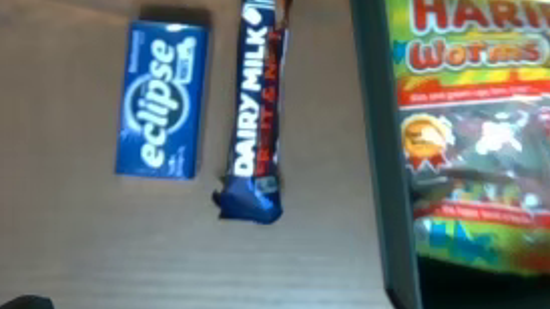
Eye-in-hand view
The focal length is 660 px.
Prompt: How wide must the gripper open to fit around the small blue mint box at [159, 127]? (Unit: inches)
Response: Roughly 1.5 in.

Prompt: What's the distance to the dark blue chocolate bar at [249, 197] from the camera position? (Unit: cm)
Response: Roughly 32.1 cm.

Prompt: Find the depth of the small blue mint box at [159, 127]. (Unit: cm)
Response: Roughly 32.1 cm.

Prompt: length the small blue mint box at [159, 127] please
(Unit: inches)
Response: Roughly 3.0 in.

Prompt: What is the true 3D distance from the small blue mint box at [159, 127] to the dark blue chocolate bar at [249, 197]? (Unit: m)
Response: Roughly 0.056 m.

